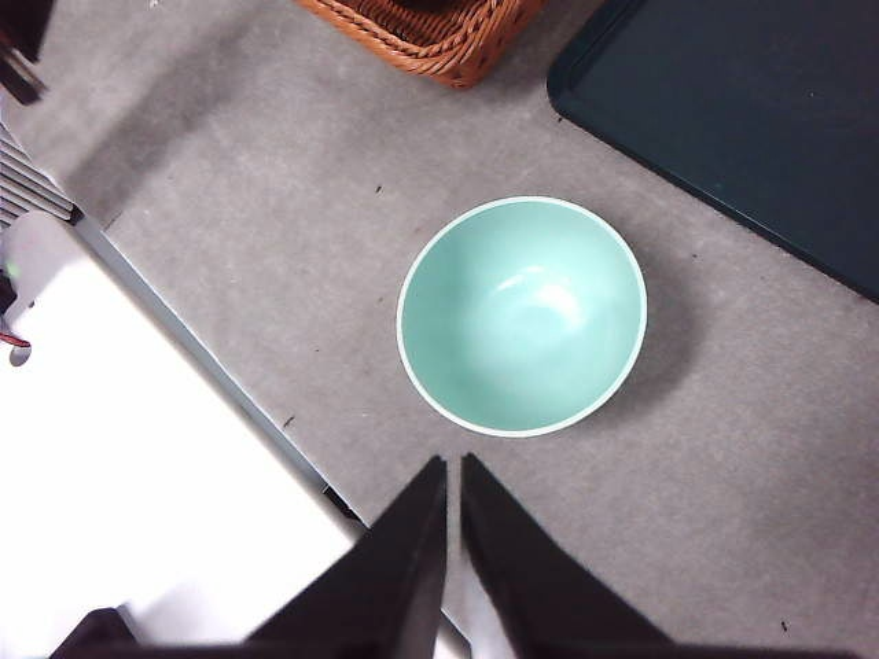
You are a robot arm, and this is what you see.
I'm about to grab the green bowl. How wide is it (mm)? 116 mm.
